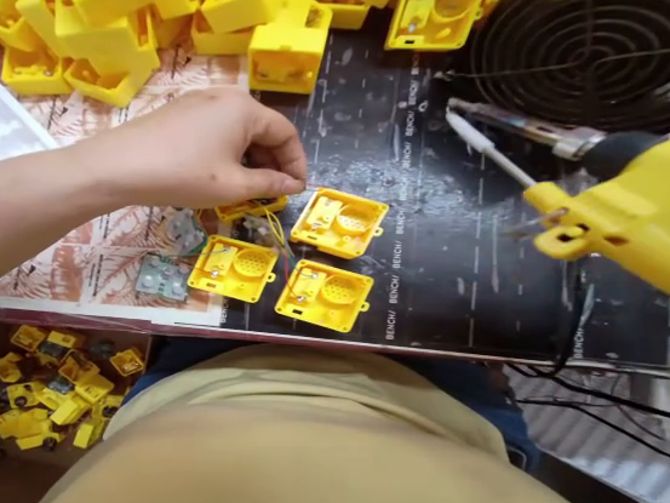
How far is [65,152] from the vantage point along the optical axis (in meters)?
0.126

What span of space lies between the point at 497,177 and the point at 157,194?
0.222m

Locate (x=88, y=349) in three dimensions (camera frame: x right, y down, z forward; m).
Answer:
(-0.373, 0.203, 0.508)

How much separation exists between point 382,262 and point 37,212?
0.658 feet

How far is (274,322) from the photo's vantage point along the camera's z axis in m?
0.243

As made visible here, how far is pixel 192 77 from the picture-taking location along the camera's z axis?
0.270 meters

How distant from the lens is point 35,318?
213 millimetres

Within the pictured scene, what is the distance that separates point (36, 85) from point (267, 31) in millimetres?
167

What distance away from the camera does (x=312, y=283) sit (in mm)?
238

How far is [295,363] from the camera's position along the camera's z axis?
32.3cm

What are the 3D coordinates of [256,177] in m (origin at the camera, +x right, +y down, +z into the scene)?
(-0.038, -0.047, 0.187)

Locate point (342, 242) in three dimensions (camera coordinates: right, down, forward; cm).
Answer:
(0.3, -0.7, 25.7)

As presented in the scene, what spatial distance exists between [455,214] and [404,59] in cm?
14.6

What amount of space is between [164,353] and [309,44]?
0.388 m

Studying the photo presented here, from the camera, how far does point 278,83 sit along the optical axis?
10.60 inches

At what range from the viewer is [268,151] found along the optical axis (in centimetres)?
20.9

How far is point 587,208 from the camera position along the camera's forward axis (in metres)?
0.158
